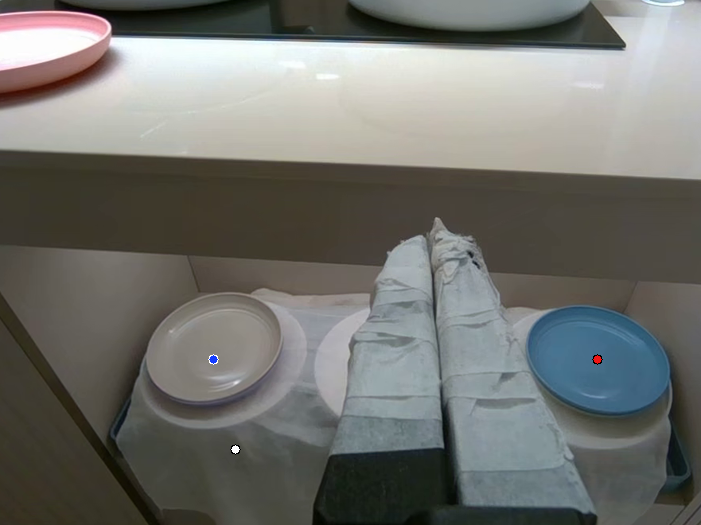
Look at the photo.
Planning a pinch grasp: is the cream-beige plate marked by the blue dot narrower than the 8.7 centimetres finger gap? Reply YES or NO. NO
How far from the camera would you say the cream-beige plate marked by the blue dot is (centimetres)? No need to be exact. 74 centimetres
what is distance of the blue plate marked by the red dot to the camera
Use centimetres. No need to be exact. 74 centimetres
